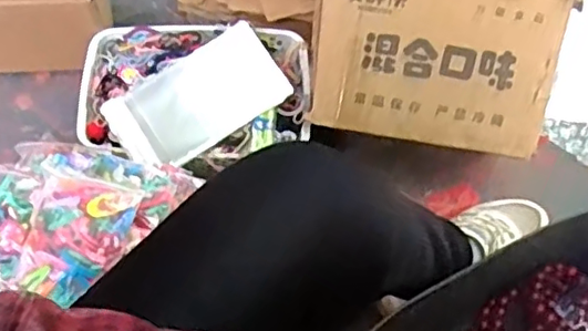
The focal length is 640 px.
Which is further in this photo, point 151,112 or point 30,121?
point 30,121

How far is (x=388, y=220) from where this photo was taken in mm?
486

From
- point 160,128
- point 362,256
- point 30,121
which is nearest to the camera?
point 362,256

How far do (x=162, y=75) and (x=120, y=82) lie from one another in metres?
0.06

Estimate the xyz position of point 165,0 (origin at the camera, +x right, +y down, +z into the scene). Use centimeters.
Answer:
(-19.8, -25.5, 97.1)

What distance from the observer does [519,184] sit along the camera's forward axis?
3.035ft

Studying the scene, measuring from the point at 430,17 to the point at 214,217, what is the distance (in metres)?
0.44

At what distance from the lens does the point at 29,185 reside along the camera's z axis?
0.64 meters

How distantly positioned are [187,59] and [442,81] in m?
0.31

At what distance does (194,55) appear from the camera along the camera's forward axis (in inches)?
31.79

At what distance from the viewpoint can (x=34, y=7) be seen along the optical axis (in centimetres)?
84.1

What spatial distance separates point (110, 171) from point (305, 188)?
13.47 inches

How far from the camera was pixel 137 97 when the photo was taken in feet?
2.58

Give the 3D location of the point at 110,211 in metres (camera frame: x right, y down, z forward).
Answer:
(-0.178, 0.045, 0.606)

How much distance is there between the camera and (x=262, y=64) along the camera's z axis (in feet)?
2.60

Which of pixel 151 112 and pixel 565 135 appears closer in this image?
pixel 151 112

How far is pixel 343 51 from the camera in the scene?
2.533 ft

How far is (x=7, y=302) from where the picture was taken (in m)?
0.28

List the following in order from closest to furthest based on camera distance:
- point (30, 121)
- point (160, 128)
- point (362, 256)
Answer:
point (362, 256) < point (160, 128) < point (30, 121)

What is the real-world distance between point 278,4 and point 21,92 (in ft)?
1.33

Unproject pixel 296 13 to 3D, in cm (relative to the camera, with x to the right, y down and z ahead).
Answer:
(0.2, -22.0, 93.4)

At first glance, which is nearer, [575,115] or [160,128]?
[160,128]

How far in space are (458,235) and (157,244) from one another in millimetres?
401
